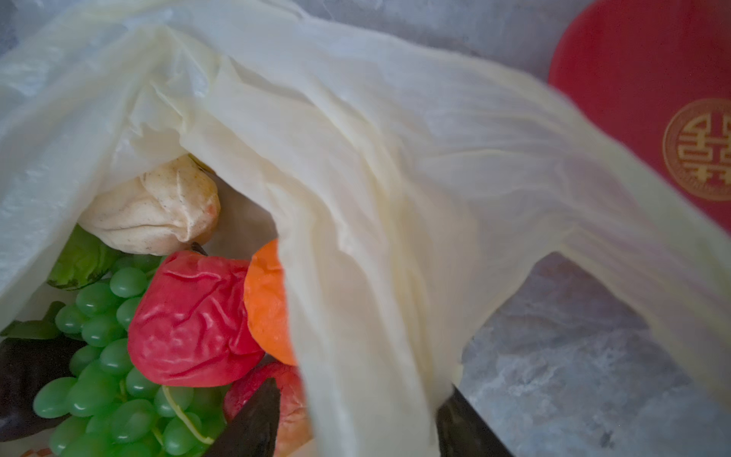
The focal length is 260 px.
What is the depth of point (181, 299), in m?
0.12
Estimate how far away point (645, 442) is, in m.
0.15
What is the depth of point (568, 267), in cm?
16.3
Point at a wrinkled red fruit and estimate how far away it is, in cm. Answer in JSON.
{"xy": [191, 345], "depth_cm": 12.0}
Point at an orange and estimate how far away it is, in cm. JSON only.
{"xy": [265, 297], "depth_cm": 11.9}
